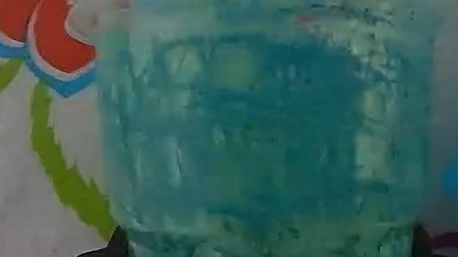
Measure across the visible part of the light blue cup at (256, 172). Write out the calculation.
True size: about 5.8 cm
Endpoints: (104, 155), (426, 192)
Size in pixels = sqrt((426 - 104)^2 + (192 - 155)^2) = 324 px
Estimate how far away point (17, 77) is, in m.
0.137
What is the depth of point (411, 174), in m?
0.083
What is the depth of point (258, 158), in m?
0.075
